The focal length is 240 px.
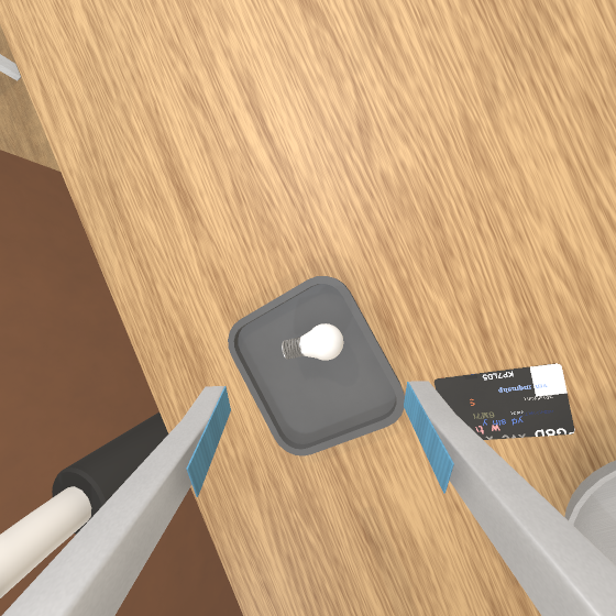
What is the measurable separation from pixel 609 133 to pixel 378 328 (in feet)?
0.64

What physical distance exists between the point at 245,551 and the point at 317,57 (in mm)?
479

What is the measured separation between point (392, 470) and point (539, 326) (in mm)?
166

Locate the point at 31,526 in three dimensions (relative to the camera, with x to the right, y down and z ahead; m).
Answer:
(-0.280, 0.221, 0.246)

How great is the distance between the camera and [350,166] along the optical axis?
0.20 metres

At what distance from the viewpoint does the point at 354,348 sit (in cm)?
21.0

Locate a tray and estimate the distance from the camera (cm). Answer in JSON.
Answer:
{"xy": [312, 386], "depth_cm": 22.3}

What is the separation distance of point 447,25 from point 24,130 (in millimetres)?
2133

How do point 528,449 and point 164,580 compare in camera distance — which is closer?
point 528,449

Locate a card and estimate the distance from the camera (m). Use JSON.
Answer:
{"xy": [510, 402], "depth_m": 0.186}

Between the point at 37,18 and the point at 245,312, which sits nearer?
the point at 245,312

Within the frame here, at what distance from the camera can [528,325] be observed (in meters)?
0.18

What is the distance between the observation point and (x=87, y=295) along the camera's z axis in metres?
0.56

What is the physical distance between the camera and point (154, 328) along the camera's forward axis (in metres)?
0.27

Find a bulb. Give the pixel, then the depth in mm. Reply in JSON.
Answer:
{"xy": [315, 343], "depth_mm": 189}

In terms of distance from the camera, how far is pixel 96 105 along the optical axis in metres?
0.26

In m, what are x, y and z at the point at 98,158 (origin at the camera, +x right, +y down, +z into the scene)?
(-0.228, -0.162, 0.264)

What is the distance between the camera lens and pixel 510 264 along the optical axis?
179mm

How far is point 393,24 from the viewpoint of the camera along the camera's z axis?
18.4 centimetres

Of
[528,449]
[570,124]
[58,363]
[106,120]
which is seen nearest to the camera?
[570,124]
